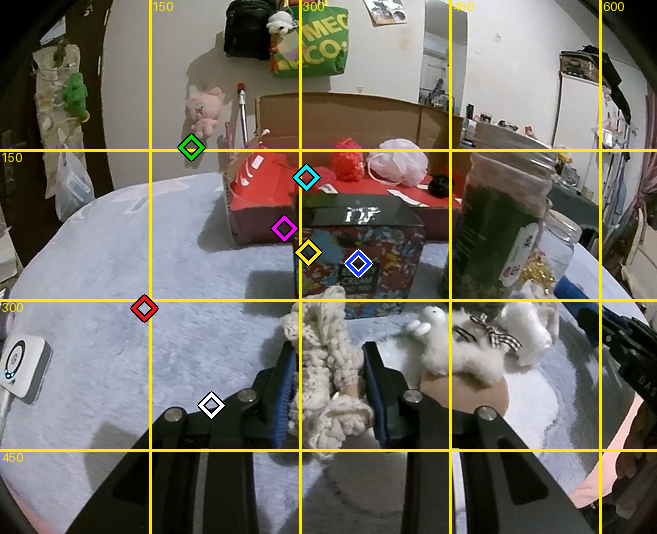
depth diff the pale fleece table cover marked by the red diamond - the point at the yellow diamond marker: 2.5 centimeters
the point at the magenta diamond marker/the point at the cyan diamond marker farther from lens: The point at the cyan diamond marker
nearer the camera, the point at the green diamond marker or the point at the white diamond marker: The point at the white diamond marker
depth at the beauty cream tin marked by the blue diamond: 12.8 centimeters
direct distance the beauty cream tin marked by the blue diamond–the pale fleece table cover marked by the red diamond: 15.1 centimeters
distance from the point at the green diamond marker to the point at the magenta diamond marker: 124.1 centimeters
